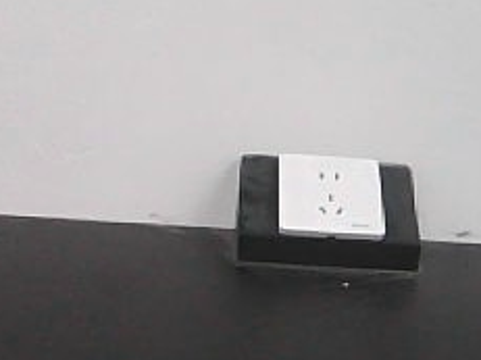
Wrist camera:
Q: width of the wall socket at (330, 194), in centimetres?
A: Approx. 8.5 cm
